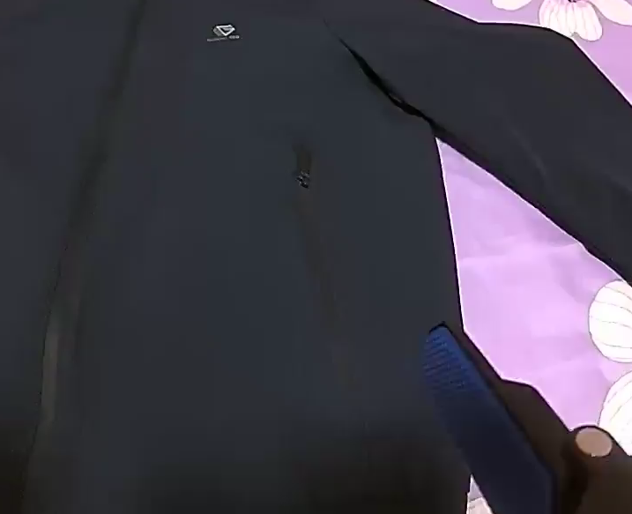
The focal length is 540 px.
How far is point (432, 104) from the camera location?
0.413 metres

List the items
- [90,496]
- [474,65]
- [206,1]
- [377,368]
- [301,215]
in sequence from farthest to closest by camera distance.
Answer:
[206,1] → [474,65] → [301,215] → [377,368] → [90,496]

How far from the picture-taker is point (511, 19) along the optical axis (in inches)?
20.36

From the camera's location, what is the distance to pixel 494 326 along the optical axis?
1.100ft

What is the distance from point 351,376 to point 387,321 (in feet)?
0.134

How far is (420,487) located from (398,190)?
0.200 m

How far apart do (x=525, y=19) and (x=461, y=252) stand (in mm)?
318

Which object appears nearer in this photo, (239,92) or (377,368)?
(377,368)

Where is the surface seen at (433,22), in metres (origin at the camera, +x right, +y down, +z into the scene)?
(0.119, -0.214, 0.471)

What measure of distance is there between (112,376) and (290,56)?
31.0cm

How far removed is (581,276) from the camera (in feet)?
1.154

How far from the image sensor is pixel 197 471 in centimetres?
27.2

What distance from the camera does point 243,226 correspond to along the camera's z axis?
0.358m

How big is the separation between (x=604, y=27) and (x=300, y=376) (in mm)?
508

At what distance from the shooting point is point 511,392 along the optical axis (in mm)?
93

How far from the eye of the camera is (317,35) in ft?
1.542

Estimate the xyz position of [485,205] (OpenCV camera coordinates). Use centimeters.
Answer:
(12.5, -3.4, 38.4)

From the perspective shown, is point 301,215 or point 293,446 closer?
point 293,446

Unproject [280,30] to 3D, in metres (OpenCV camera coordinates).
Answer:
(-0.028, -0.212, 0.478)

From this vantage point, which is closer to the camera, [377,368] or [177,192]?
[377,368]

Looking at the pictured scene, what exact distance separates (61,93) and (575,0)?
0.577 meters

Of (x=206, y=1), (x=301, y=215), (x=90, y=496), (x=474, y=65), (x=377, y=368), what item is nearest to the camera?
(x=90, y=496)

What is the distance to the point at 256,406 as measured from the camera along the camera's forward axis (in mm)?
294
